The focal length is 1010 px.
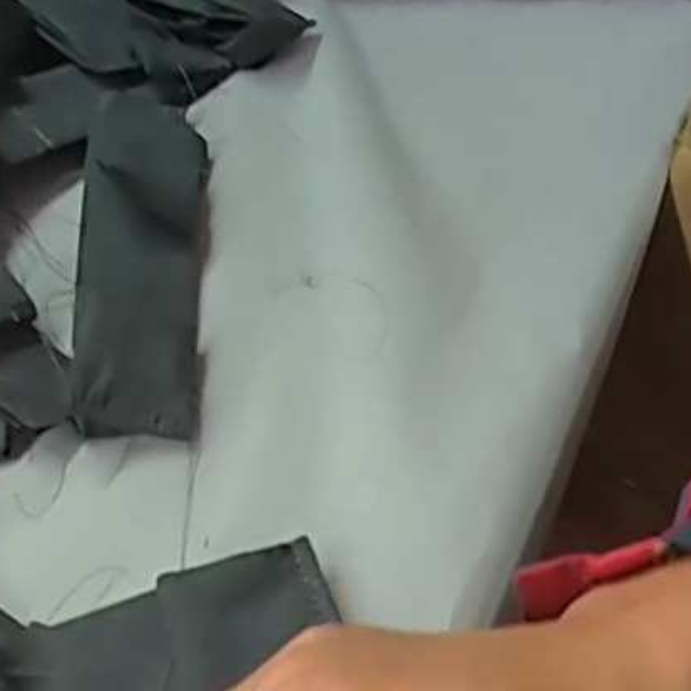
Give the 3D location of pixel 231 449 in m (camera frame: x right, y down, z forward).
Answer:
(-0.042, 0.039, 0.380)

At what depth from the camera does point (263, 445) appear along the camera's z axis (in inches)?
14.86

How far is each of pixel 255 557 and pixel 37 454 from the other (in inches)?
4.05

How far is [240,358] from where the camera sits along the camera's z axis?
0.405 meters

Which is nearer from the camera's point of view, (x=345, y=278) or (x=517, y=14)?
(x=345, y=278)

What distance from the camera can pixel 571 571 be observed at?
0.267 m

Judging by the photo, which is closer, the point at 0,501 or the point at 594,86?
the point at 0,501

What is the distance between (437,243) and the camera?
0.447m

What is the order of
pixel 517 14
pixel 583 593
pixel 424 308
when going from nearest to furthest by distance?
pixel 583 593, pixel 424 308, pixel 517 14

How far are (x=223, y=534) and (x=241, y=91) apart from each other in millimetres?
249

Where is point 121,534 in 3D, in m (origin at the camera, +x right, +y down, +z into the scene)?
(-0.079, 0.067, 0.363)

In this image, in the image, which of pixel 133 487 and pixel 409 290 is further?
pixel 409 290

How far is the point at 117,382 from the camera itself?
14.84 inches

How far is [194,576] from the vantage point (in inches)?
12.93

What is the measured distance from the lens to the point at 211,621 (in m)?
0.322

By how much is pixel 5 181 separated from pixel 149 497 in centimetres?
17.2

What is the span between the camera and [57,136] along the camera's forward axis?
0.474 metres

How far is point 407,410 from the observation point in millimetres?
389

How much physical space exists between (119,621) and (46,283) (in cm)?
17.4

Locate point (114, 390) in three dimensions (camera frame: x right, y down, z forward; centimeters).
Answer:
(-8.5, 1.6, 37.5)

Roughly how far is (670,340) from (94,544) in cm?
34.0

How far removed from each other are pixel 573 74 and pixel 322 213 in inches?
9.18

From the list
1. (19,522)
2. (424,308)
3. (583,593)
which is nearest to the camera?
(583,593)
